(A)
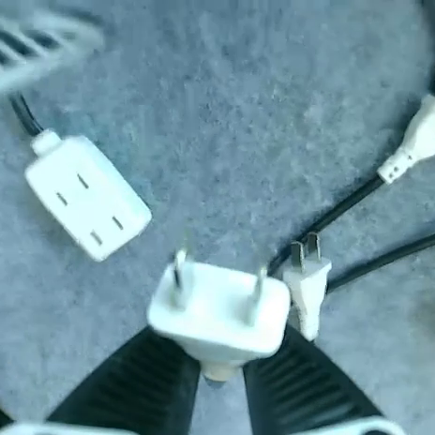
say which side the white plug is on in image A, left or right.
left
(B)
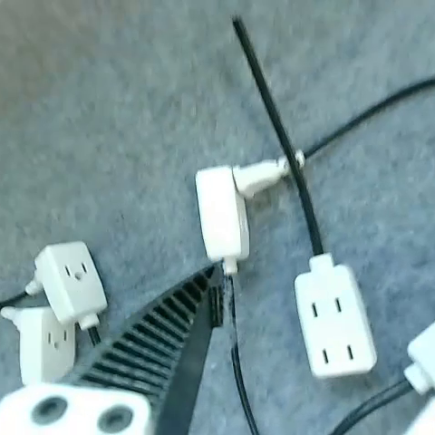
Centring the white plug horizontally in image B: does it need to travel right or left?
left
